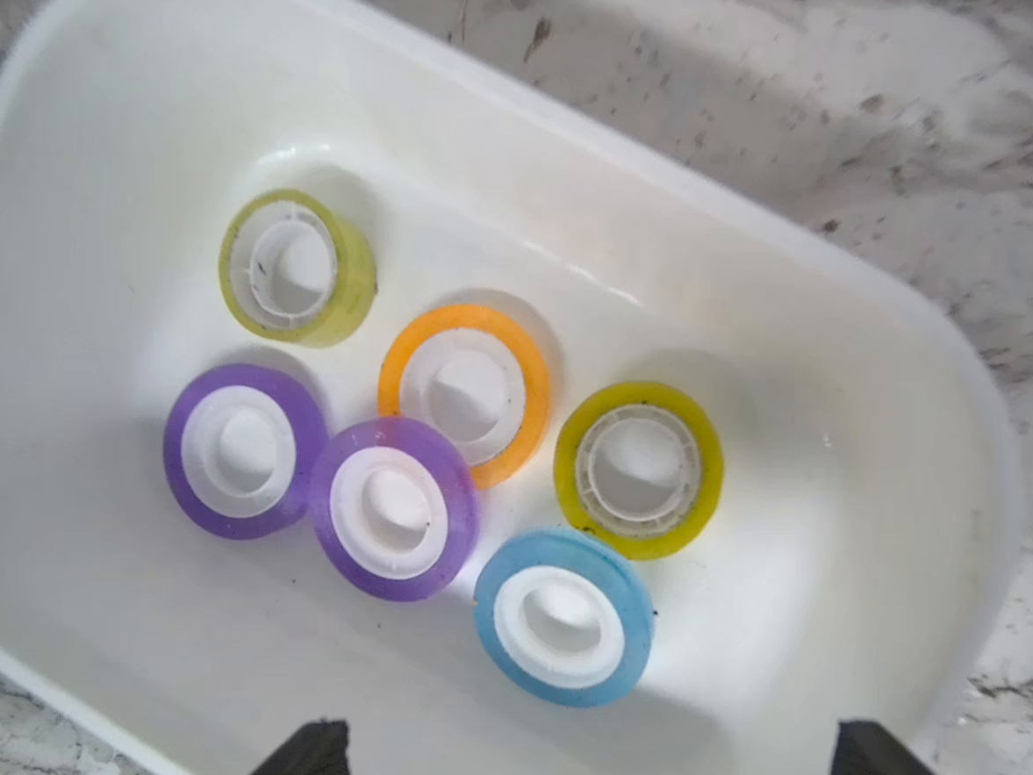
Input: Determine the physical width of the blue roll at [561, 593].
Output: About 5.4 centimeters.
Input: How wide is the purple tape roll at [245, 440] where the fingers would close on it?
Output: roughly 5.1 centimeters
